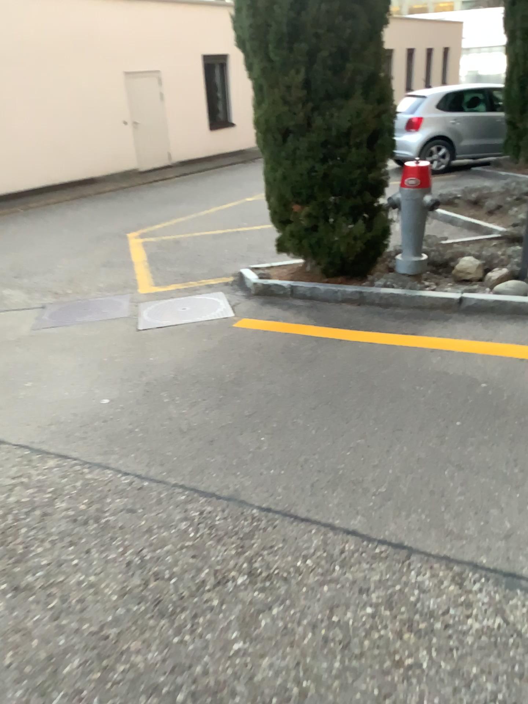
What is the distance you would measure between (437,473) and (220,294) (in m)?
2.77

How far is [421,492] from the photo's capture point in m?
2.18

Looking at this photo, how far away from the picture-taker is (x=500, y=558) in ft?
6.06

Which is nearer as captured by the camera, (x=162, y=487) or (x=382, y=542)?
(x=382, y=542)

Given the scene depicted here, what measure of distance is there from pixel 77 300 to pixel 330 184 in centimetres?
232

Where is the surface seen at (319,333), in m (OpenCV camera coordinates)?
(0.36, -0.07, 3.69)

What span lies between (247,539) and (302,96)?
3.01m

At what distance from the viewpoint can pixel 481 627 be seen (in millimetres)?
1625

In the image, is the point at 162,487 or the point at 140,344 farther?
the point at 140,344

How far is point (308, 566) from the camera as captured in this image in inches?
75.0

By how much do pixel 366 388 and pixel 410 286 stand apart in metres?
1.48

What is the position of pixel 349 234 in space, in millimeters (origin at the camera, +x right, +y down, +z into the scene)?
(638, -816, 4293)

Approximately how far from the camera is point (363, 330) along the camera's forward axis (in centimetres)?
366

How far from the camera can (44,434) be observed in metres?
2.86

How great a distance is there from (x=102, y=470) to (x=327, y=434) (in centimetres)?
101

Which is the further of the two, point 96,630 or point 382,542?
point 382,542

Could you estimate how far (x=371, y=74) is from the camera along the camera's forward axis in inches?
156

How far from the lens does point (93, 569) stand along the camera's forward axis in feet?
6.50

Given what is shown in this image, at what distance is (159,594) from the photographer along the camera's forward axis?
6.08 ft

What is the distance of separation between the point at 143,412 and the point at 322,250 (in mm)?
2020

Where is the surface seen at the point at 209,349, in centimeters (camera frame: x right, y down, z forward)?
(-34, 3, 365)

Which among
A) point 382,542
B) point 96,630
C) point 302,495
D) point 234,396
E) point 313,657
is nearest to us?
point 313,657

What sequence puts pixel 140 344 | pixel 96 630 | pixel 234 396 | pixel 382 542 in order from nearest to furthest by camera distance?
pixel 96 630
pixel 382 542
pixel 234 396
pixel 140 344
